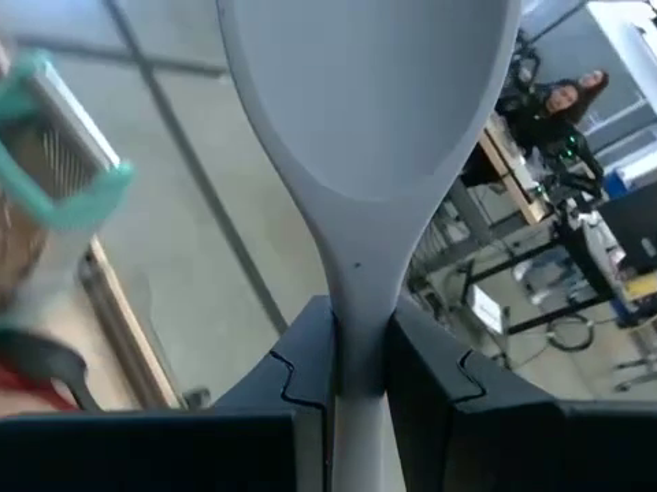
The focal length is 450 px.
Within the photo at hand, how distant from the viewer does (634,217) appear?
281.9 centimetres

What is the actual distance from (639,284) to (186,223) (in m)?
2.80

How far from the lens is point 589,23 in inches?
129.60

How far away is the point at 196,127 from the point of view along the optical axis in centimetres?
215.2

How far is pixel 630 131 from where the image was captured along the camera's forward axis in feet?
11.29

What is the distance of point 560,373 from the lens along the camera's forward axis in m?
3.43

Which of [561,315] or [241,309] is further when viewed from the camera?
[561,315]

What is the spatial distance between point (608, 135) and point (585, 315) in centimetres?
145.2

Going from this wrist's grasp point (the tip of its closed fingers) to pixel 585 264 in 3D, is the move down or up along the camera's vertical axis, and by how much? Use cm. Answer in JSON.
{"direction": "down", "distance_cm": 9.2}

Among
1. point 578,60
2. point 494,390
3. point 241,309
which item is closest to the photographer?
point 494,390

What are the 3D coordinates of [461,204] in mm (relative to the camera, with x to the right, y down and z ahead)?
(791, -249, 2666)

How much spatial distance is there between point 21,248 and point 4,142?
0.277 ft

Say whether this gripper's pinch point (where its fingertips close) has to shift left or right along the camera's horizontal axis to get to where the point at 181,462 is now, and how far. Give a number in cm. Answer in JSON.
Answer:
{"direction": "left", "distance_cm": 2.1}

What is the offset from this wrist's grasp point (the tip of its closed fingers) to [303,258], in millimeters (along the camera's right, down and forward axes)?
(-140, 48, 2177)

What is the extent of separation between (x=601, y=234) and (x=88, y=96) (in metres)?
3.02

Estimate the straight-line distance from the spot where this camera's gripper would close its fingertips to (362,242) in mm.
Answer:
29

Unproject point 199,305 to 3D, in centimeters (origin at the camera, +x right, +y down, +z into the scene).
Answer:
(-49.1, 22.5, 168.7)

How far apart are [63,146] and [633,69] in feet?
13.51

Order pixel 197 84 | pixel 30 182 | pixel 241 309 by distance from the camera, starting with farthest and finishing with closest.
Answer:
pixel 197 84 → pixel 241 309 → pixel 30 182

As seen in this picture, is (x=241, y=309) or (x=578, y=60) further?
(x=578, y=60)

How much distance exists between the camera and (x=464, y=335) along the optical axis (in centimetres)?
298.2

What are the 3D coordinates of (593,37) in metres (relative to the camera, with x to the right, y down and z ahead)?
(1.972, -1.555, 3.313)

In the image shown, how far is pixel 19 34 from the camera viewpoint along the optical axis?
5.393ft

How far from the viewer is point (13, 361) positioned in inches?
15.29

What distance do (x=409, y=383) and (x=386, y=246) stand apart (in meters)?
0.03

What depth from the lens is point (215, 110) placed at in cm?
232.6

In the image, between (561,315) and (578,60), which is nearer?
(561,315)
